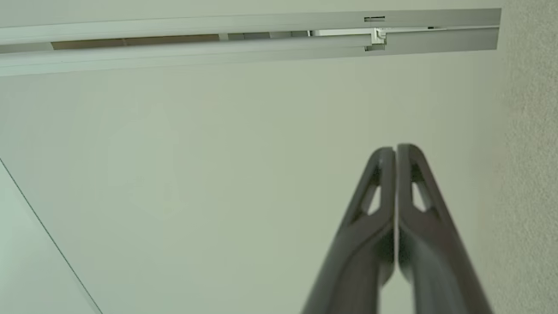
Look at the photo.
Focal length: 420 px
Q: Range to the spot at <290, 73>? Reply in plain English.
A: About 77.4 cm from the camera.
Q: Need the closer of the spot at <180, 278> and the spot at <266, 38> to the camera. Reply in plain English.
A: The spot at <266, 38> is the nearer one.
Q: What's the range from the camera to the spot at <293, 17>? Reply in plain English.
A: Maybe 71.1 cm.
Q: Distance of the spot at <549, 312> from the lens? Reply in plain English.
A: Estimated at 27.2 cm.
Q: Which one is less deep in the scene, the spot at <523, 59> or the spot at <249, 202>? Reply in plain English.
A: The spot at <523, 59> is nearer the lens.
Q: Roughly how far is the spot at <293, 17> from the spot at <249, 202> in the actual scene? Reply in plain English.
A: Just about 43.2 cm.
